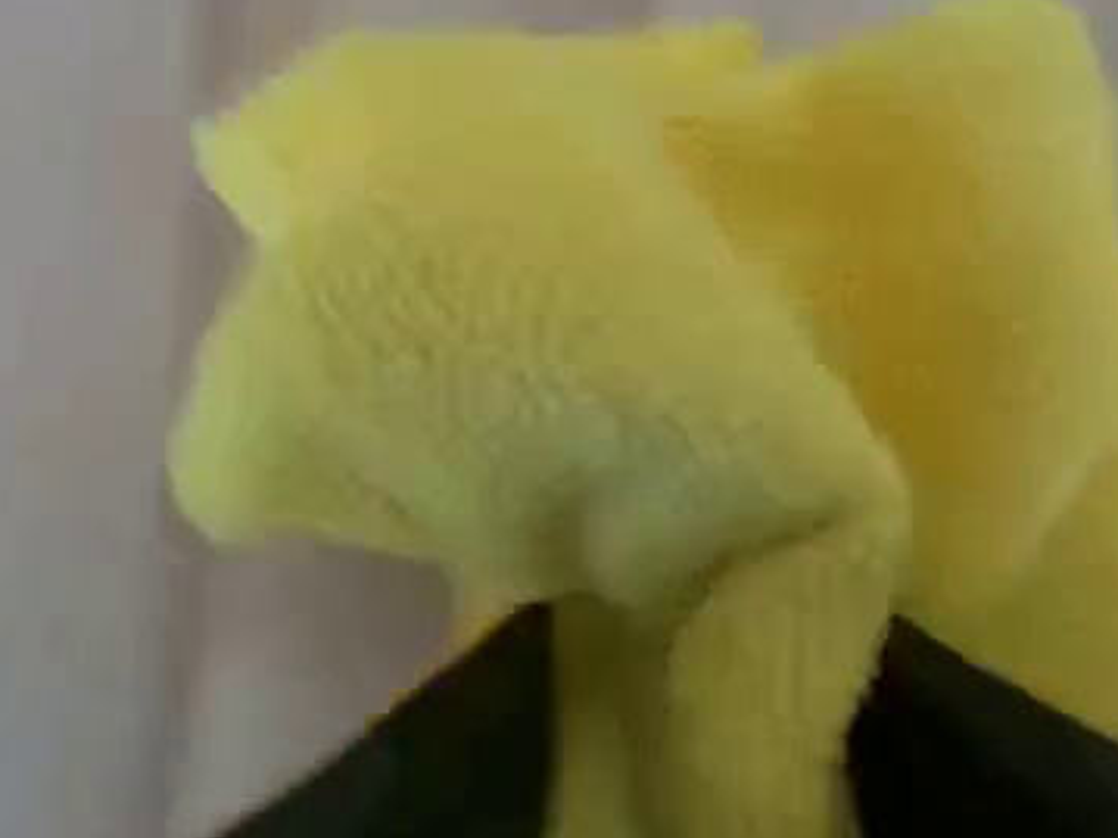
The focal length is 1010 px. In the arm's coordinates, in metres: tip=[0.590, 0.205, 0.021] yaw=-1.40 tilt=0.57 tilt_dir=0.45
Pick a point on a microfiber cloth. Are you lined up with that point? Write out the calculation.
Microfiber cloth: at (686, 347)
Where the gripper would land: (702, 653)
Offset right in the image ≈ 0.001 m
Offset up in the image ≈ 0.025 m
Image right, in the arm's axes = (cos(yaw), sin(yaw)) = (cos(-1.40), sin(-1.40)) = (0.170, -0.985)
Image up, in the arm's axes = (-sin(yaw), cos(yaw)) = (0.985, 0.170)
Move = offset right × image right + offset up × image up = 0.001 × (0.170, -0.985) + 0.025 × (0.985, 0.170) = (0.025, 0.003) m
Goal = tip + move = (0.590, 0.205) + (0.025, 0.003) = (0.615, 0.208) m
Length of the move = √(0.025² + 0.003²) = 0.025 m
Lined up (within 0.02 m)? 0.025 ≥ 0.02, so no
